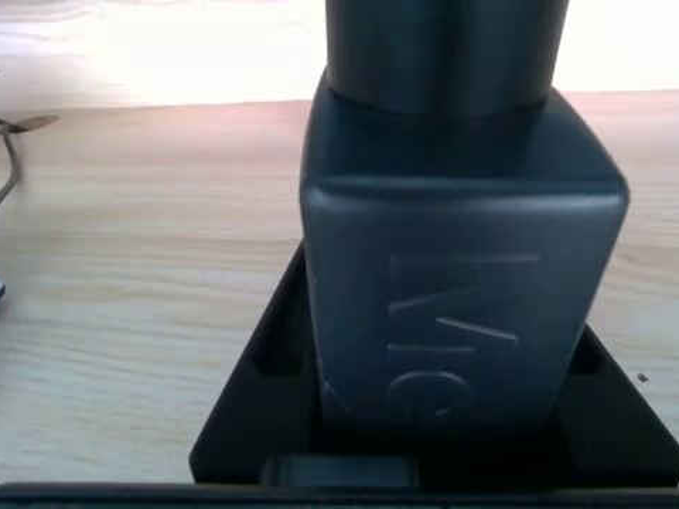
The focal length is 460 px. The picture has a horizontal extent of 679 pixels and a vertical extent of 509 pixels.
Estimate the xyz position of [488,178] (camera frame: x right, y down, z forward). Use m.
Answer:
(0.017, -0.008, 0.050)

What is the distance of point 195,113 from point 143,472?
361 millimetres

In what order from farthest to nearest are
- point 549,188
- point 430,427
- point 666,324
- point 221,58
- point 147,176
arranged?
point 221,58
point 147,176
point 666,324
point 430,427
point 549,188

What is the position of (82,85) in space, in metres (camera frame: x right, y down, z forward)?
(-0.263, -0.174, 0.499)

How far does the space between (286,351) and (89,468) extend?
0.397 ft

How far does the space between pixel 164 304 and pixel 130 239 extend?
7.4 centimetres

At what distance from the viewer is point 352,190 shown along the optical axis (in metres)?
0.051

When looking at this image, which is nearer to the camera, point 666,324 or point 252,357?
point 252,357

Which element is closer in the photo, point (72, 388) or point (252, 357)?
point (252, 357)

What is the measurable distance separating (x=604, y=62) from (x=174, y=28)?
36.7 centimetres

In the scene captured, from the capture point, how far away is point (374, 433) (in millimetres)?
74

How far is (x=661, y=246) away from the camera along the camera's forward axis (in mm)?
205

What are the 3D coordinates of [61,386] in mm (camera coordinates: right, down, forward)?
(-111, 53, 196)

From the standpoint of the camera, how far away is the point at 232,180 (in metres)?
0.323

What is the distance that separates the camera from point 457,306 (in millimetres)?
58

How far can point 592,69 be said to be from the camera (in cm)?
34.8

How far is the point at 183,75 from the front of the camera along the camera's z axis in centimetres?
45.8

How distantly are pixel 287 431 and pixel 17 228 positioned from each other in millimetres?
317

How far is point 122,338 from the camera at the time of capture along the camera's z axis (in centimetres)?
21.3

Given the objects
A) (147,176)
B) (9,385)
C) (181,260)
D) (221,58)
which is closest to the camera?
(9,385)

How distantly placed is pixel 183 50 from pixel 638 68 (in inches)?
15.37

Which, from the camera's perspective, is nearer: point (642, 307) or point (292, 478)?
point (292, 478)

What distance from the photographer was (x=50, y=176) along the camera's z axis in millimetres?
378
